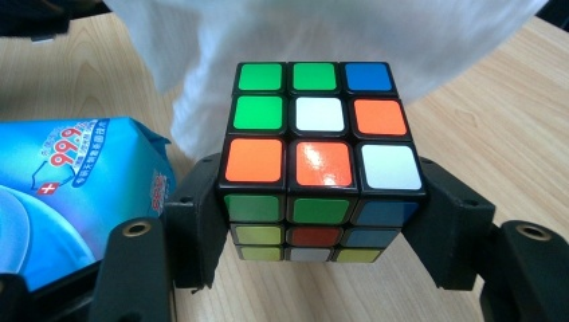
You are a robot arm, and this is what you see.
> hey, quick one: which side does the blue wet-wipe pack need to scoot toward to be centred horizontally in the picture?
Right.
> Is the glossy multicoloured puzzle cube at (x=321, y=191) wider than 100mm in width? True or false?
False.
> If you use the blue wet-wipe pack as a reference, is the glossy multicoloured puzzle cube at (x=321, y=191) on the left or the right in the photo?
Right.
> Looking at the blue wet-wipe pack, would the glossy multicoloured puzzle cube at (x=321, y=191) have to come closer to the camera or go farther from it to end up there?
Farther.
